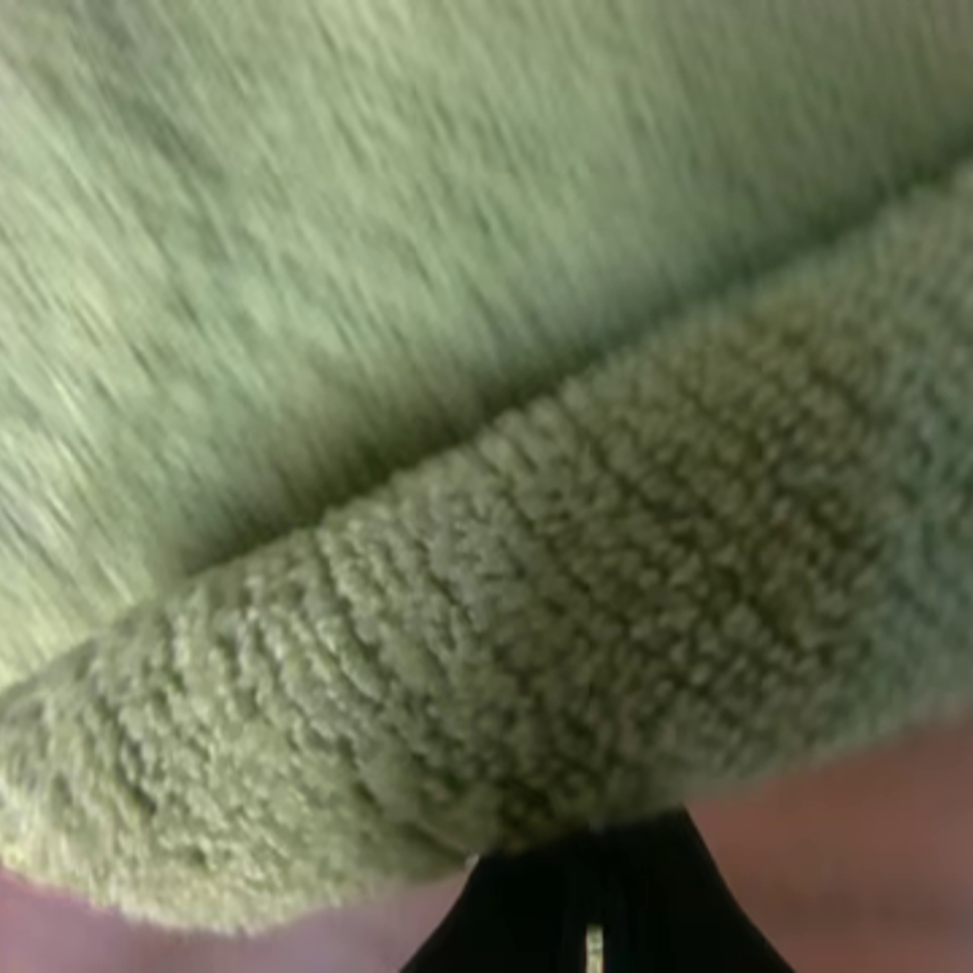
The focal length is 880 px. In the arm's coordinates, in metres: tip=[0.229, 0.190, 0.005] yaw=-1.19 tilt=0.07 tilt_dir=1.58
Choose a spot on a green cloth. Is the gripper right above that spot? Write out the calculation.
Green cloth: at (917, 463)
Going straight down, the gripper lands at: (589, 708)
Error right in the image: about 0.030 m
Error up in the image: about 0.040 m
Image right, in the arm's axes = (cos(yaw), sin(yaw)) = (cos(-1.19), sin(-1.19)) = (0.372, -0.928)
Image up, in the arm's axes = (-sin(yaw), cos(yaw)) = (0.928, 0.372)
Move = error right * image right + error up * image up = 0.030 * (0.372, -0.928) + 0.040 * (0.928, 0.372) = (0.048, -0.013) m
Goal = tip + move = (0.229, 0.190) + (0.048, -0.013) = (0.277, 0.177) m
Distance to move = sqrt(0.048^2 + (-0.013)^2) = 0.050 m
Lined up (within 0.02 m)? 0.050 >= 0.02, so no
